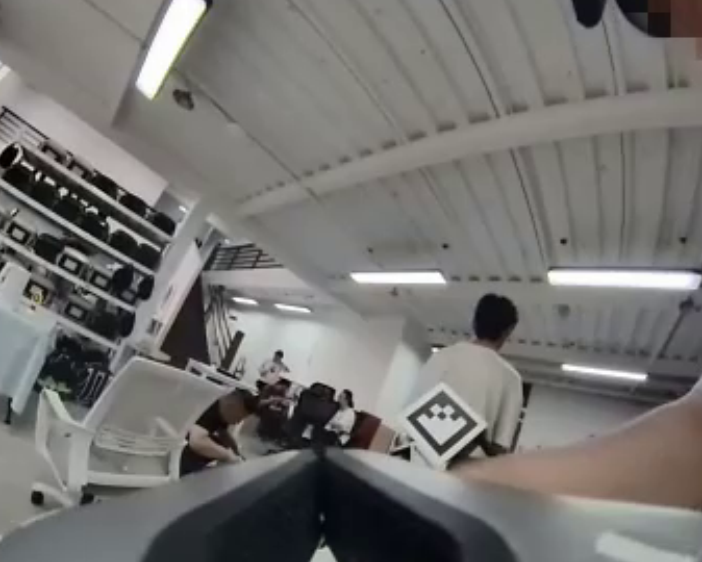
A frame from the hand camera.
sensor-to-pixel 178,163 distance (meters): 3.4
pixel 588,269 depth (meters): 2.2
which nearer pixel 480,163 vs pixel 205,321: pixel 480,163
further back: pixel 407,259 or pixel 290,311: pixel 290,311
pixel 405,363 z-depth (meters): 5.3
